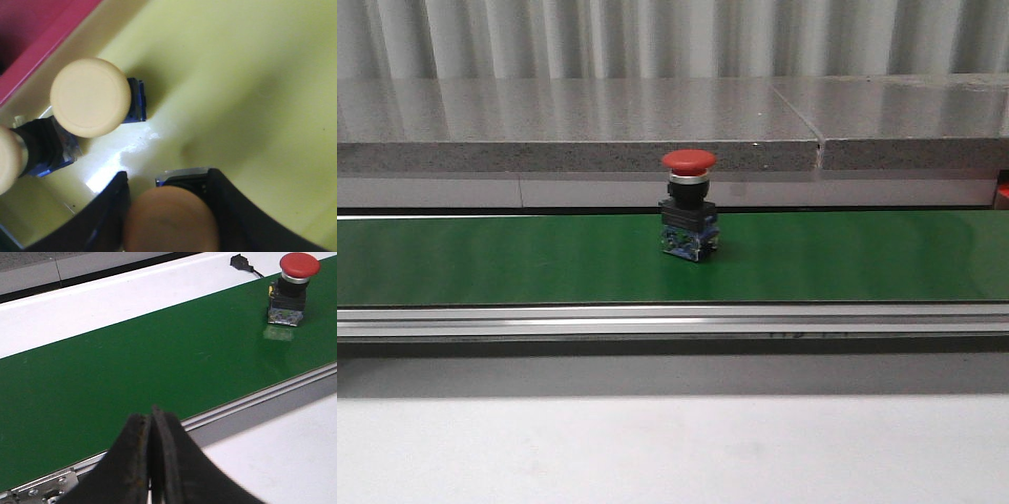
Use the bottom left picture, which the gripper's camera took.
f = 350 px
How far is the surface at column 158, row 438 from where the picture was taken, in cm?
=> 10.5
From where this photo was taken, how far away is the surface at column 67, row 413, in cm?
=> 33.4
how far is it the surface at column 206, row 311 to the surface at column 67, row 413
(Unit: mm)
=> 200
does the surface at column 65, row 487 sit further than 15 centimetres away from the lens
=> Yes.
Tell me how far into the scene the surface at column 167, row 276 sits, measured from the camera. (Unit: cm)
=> 57.2
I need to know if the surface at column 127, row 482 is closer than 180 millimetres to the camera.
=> Yes.
